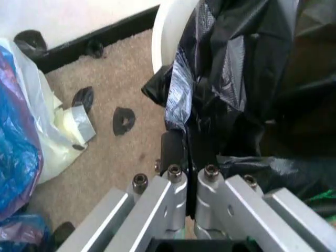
Q1. please estimate depth for the bin wall at pixel 167,37
a) 23.6 cm b) 34.4 cm
A1. a) 23.6 cm

Q2. please estimate depth for the spot at pixel 165,22
a) 22.7 cm b) 46.0 cm
A2. a) 22.7 cm

Q3. please estimate depth for the spot at pixel 105,157
a) 43.5 cm b) 67.4 cm c) 104.6 cm
A3. a) 43.5 cm

Q4. please estimate depth for the spot at pixel 123,55
a) 30.9 cm b) 52.9 cm c) 10.5 cm d) 18.0 cm
A4. b) 52.9 cm

Q5. please estimate depth for the spot at pixel 178,129
a) 26.0 cm b) 38.7 cm c) 11.8 cm d) 17.5 cm
A5. c) 11.8 cm

Q6. please estimate depth for the spot at pixel 130,165
a) 42.4 cm b) 172.5 cm c) 67.7 cm d) 108.1 cm
A6. a) 42.4 cm

Q7. How far away from the viewer does the spot at pixel 11,155 sit?
a) 8.7 cm b) 32.2 cm c) 4.5 cm d) 16.8 cm
A7. b) 32.2 cm

Q8. Quick one: depth of the spot at pixel 47,227?
a) 22.8 cm b) 37.7 cm c) 103.5 cm d) 62.5 cm
A8. b) 37.7 cm

